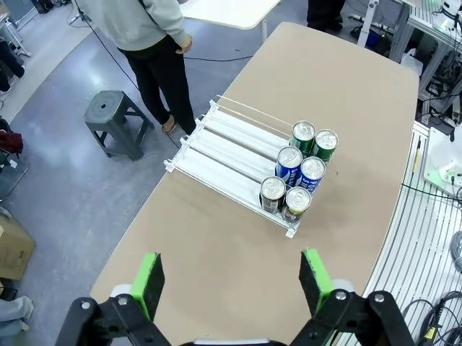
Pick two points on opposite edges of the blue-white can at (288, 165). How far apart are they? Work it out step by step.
Real size: about 4.8 cm
Opposite edges: (276, 162), (299, 168)
Apparent size = sqrt((299 - 276)^2 + (168 - 162)^2) = 24 px
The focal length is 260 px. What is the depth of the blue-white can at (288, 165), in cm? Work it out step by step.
Depth = focal length * real size / apparent size = 260 * 4.8 / 24 = 52.0 cm
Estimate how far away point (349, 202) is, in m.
0.61
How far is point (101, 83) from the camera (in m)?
2.14
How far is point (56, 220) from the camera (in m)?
1.63
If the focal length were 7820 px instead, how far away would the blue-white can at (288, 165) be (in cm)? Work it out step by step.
Depth = focal length * real size / apparent size = 7820 * 4.8 / 24 = 1564.0 cm
